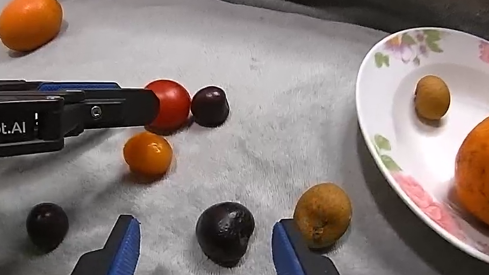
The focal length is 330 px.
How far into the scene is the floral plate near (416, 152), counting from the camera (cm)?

16.0 cm

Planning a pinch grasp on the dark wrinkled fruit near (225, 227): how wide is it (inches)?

1.0 in

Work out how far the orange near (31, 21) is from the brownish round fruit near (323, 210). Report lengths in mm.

322 mm

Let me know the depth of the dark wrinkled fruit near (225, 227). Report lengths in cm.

14.0 cm

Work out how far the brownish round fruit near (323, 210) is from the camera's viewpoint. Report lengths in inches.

5.2 in

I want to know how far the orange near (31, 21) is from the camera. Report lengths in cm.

29.6 cm

